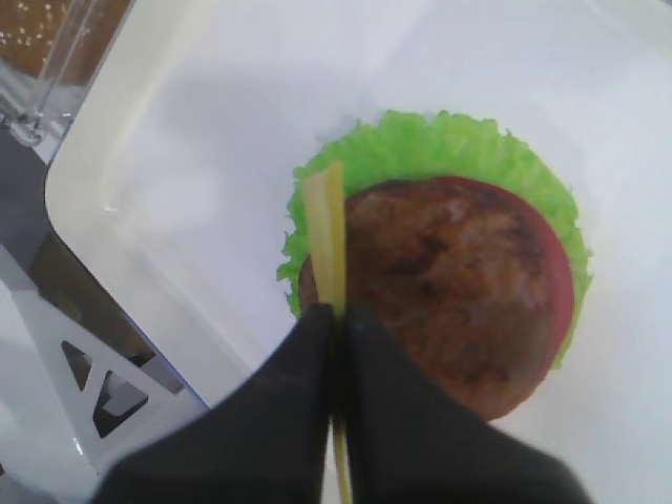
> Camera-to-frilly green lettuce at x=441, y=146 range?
19.2 centimetres.
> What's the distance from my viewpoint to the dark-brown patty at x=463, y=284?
16.8 centimetres.
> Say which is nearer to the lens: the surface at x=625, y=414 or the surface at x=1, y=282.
The surface at x=625, y=414.
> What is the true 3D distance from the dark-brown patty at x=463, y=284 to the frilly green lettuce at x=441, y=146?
5.5 centimetres.
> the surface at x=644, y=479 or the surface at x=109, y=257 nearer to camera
The surface at x=644, y=479.
